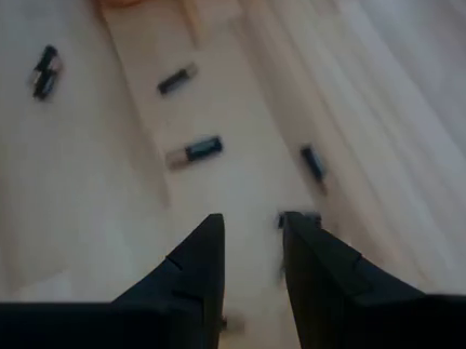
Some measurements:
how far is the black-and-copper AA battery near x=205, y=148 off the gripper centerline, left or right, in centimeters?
1.6 centimeters left

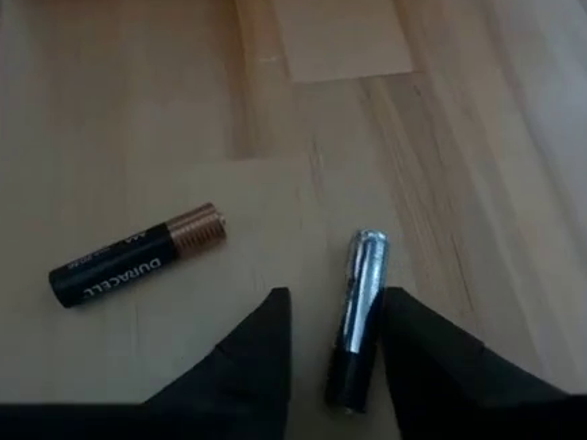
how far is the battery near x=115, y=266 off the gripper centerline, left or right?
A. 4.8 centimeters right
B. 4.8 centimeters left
B

